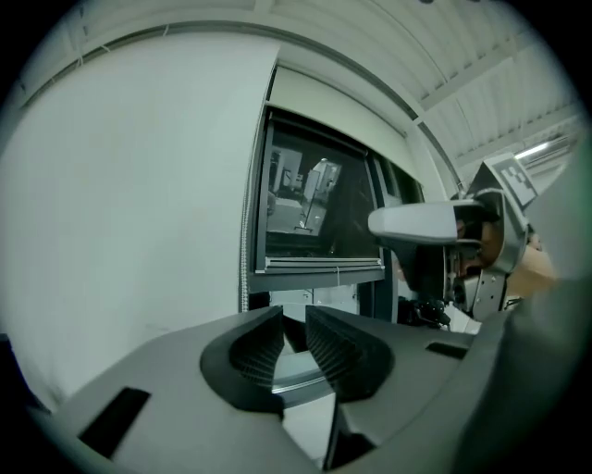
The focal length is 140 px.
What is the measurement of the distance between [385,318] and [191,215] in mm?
924

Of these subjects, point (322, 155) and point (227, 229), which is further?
point (322, 155)

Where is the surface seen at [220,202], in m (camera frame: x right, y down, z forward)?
(-0.112, -0.052, 0.190)

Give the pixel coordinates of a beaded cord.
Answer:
[243, 249]

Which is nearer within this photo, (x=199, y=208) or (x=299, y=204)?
(x=199, y=208)

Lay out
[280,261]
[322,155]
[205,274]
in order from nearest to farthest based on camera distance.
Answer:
1. [205,274]
2. [280,261]
3. [322,155]

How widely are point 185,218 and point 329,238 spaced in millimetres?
532

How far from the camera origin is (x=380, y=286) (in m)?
0.677

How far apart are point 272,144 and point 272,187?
0.739 ft

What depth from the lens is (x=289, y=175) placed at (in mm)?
583

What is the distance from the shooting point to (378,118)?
87.4 centimetres

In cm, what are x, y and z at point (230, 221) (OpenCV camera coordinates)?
(-9.5, -2.2, 19.2)

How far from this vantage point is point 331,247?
596mm

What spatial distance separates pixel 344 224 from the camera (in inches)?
25.26

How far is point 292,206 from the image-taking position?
0.565 meters

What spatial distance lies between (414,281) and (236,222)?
0.244 m

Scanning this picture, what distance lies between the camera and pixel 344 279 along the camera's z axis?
580 mm

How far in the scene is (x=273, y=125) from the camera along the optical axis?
0.581 m
